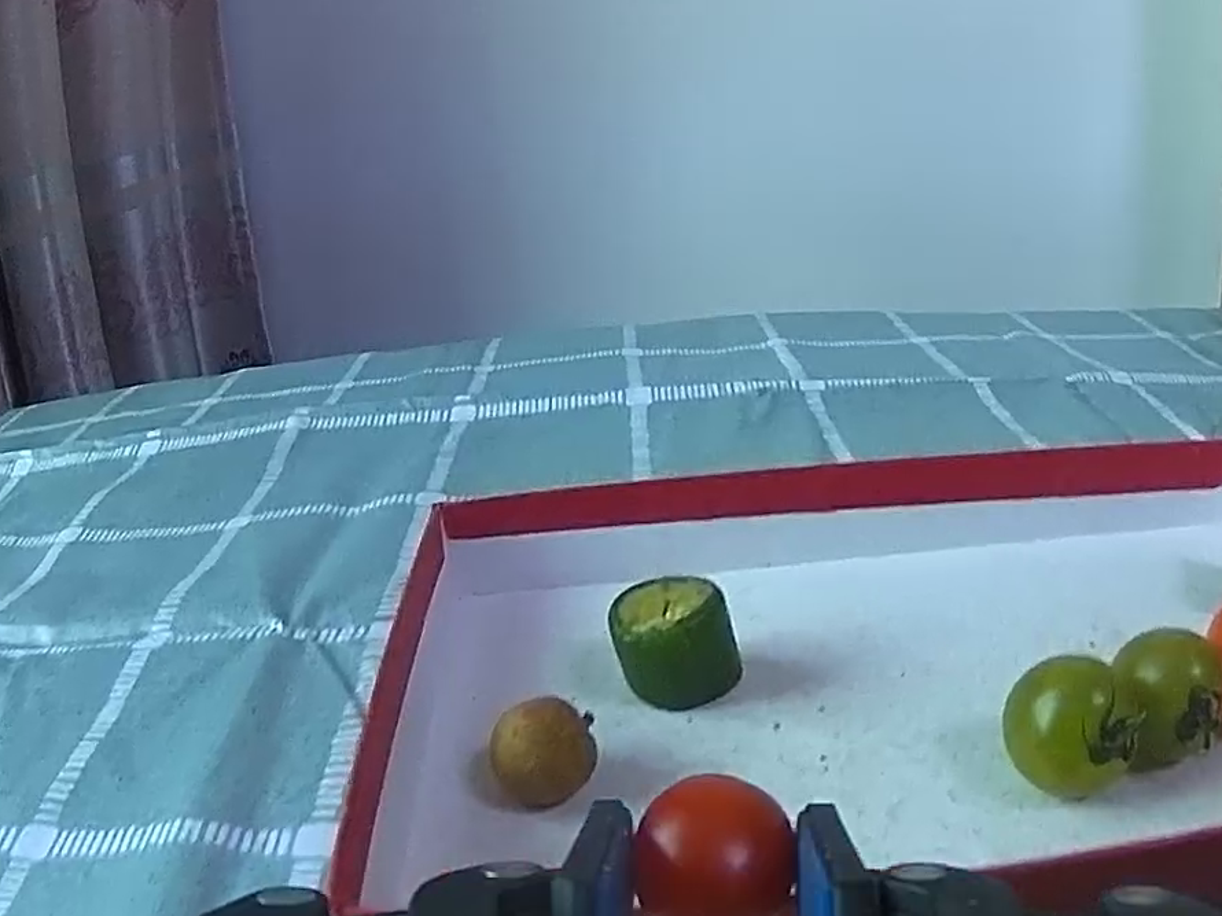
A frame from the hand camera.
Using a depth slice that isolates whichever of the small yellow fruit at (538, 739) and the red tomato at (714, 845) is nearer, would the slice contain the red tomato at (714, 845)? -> yes
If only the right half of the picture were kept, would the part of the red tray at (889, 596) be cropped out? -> no
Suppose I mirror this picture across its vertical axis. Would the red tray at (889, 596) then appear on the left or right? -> left
